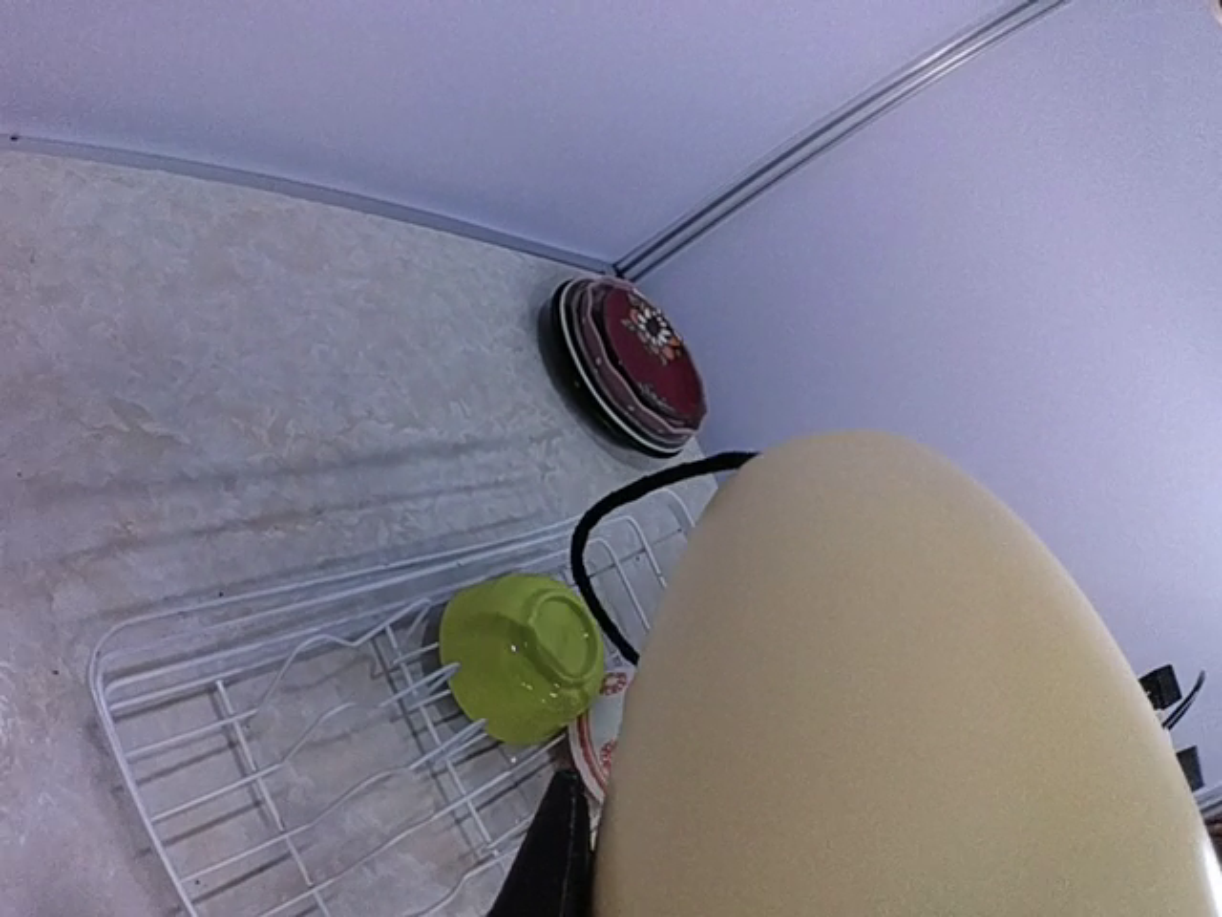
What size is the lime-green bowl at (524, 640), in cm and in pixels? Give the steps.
Actual size: about 9.7 cm
Opposite edges: (498, 580), (550, 734)
Size in pixels = sqrt((550 - 498)^2 + (734 - 580)^2) = 163 px
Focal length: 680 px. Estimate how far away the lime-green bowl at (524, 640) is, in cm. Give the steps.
Depth = focal length * actual size / size in pixels = 680 * 9.7 / 163 = 40.5 cm
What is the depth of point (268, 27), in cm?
35.9
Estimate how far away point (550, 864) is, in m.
0.068
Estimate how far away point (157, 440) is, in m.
0.315
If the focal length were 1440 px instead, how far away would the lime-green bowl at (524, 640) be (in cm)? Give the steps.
Depth = focal length * actual size / size in pixels = 1440 * 9.7 / 163 = 85.7 cm
